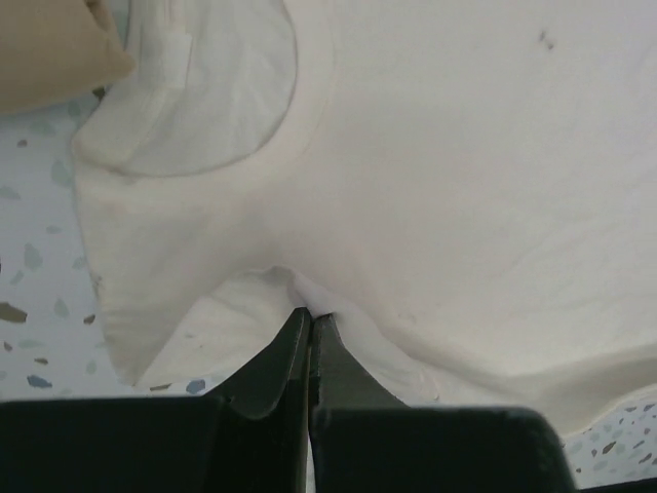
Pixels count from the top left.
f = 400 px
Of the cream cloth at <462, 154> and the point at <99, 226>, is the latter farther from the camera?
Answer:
no
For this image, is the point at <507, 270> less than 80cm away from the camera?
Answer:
yes
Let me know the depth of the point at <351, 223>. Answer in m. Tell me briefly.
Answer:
The camera sees the point at <351, 223> at a depth of 0.287m.
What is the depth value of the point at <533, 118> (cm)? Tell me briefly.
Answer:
The depth of the point at <533, 118> is 29.1cm.
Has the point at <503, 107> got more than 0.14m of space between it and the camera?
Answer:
yes
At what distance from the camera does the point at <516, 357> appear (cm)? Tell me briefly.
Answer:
Looking through the camera, the point at <516, 357> is about 37.5cm away.
